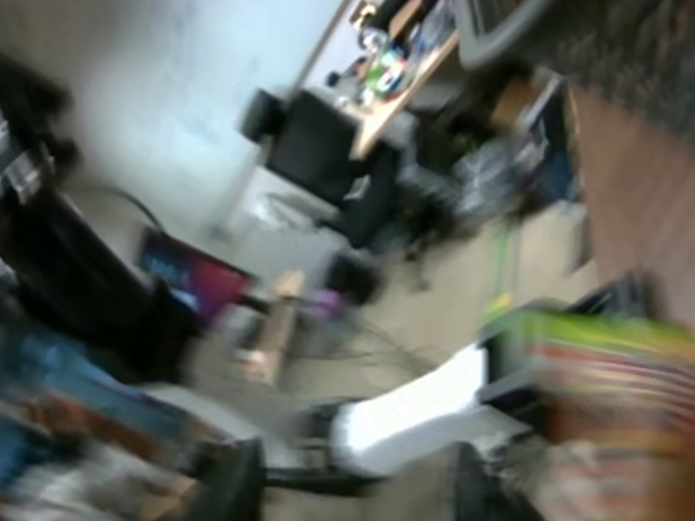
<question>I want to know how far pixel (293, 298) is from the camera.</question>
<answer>About 171 cm</answer>
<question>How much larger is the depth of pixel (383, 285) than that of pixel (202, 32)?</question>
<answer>About 56 cm</answer>
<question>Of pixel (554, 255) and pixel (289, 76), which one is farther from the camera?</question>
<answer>Pixel (289, 76)</answer>
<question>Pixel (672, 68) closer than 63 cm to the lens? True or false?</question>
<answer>True</answer>
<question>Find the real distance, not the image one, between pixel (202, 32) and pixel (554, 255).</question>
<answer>About 203 cm</answer>
